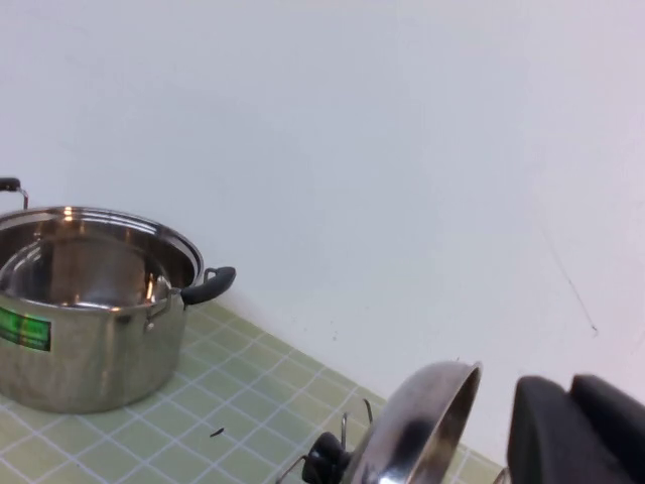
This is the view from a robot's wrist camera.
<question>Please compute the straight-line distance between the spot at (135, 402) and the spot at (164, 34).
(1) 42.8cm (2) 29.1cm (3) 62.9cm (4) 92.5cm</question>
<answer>(1) 42.8cm</answer>
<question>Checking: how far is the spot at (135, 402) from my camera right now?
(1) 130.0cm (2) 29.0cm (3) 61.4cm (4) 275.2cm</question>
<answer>(3) 61.4cm</answer>
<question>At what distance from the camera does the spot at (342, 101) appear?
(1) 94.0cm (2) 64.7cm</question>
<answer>(2) 64.7cm</answer>
